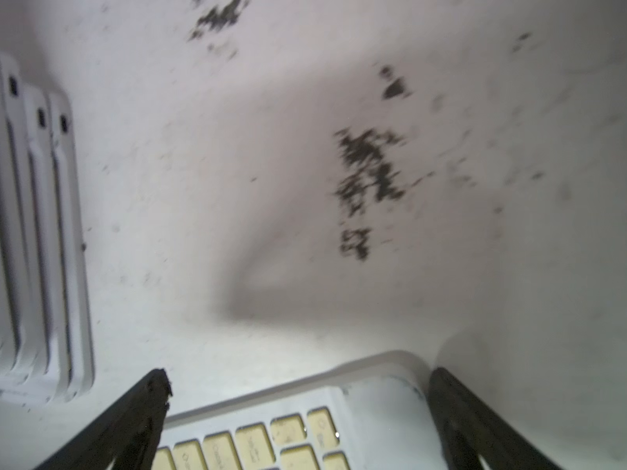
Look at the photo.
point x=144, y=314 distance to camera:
12 cm
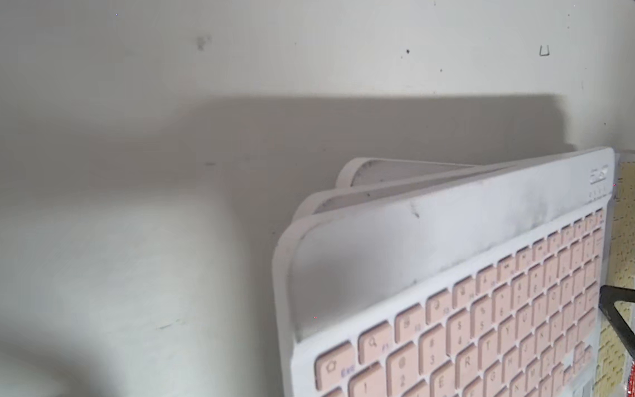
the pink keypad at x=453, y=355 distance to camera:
14 cm
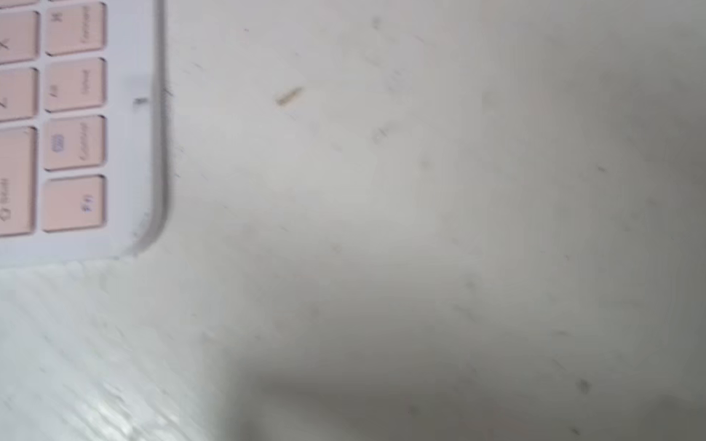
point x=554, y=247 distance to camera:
13 cm
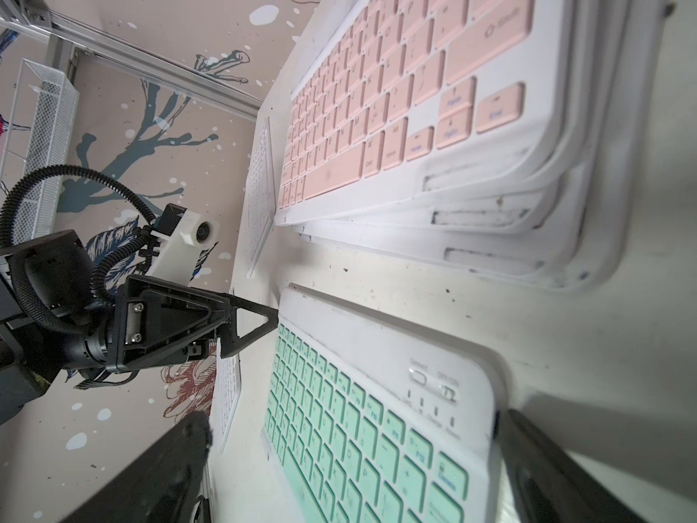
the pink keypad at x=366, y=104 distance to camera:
15 cm
